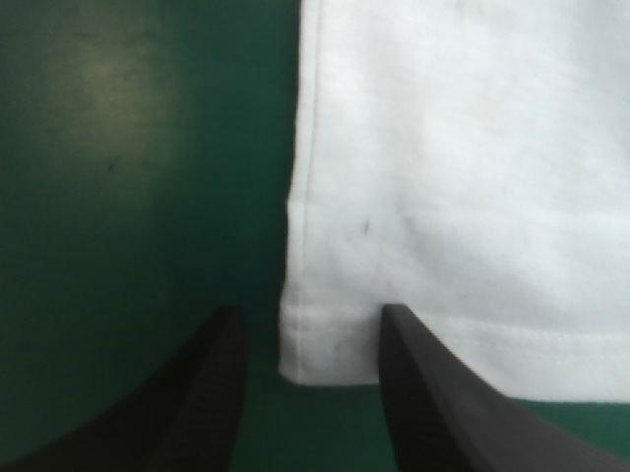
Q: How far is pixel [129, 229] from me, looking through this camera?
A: 122 millimetres
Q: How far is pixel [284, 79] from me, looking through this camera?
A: 107 millimetres
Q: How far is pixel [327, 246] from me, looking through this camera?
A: 117 millimetres
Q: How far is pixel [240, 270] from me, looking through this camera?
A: 125 millimetres
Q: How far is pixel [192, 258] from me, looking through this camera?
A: 124 millimetres
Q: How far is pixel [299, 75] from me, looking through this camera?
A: 106 millimetres
